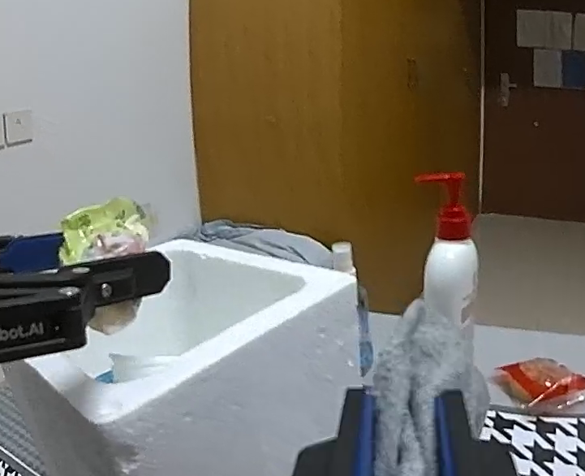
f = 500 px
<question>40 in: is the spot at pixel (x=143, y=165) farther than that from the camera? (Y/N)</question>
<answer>Y</answer>
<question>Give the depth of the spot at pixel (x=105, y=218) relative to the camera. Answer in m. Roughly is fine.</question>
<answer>0.24 m</answer>
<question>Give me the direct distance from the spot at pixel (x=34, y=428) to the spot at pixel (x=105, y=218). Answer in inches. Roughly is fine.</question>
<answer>5 in</answer>
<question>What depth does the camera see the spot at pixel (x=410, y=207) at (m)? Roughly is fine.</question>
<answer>2.18 m</answer>
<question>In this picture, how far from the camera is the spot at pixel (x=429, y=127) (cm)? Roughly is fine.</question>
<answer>234 cm</answer>
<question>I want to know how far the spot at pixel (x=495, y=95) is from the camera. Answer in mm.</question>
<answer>3493 mm</answer>
